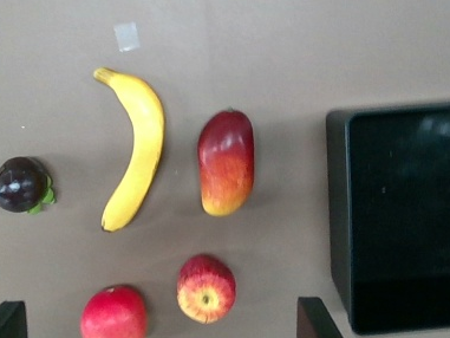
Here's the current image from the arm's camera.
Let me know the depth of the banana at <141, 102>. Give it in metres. 0.507 metres
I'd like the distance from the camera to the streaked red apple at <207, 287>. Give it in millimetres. 510 millimetres
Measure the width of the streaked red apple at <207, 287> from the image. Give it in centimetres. 6.6 centimetres
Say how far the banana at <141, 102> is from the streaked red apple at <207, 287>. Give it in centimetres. 21.9 centimetres
